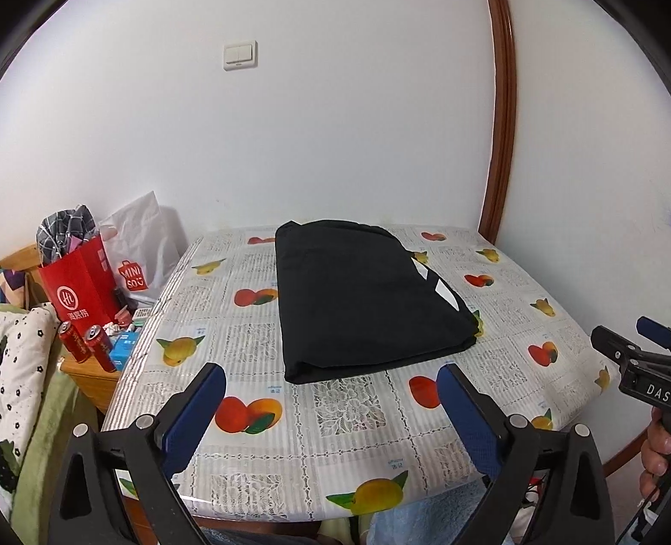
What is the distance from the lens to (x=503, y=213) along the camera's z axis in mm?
808

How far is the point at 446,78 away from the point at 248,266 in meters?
0.810

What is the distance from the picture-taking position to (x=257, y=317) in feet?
1.433

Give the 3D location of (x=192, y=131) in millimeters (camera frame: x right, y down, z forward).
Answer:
(-408, -418, 603)

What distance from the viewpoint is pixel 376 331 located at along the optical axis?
33.6 cm

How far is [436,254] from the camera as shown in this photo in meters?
0.669

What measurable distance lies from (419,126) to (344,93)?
245mm

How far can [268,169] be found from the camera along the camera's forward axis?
2.315 feet

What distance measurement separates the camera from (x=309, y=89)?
601 millimetres

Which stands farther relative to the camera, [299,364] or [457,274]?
[457,274]

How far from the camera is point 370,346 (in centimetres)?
31.9

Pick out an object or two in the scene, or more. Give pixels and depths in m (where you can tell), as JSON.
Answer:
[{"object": "white bag", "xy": [138, 251], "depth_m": 0.616}, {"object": "fruit-print cloth", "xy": [353, 414], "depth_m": 0.279}, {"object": "red paper bag", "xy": [79, 285]}, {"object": "black garment", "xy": [361, 302], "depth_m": 0.377}]

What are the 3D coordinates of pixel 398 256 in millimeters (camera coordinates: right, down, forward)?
(115, -30, 470)

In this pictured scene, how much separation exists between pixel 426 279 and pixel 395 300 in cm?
8.3

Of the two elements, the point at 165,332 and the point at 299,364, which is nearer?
the point at 299,364

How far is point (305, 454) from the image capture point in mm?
231

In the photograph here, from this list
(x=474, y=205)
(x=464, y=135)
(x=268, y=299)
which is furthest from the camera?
(x=474, y=205)

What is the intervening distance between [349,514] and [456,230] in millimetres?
855
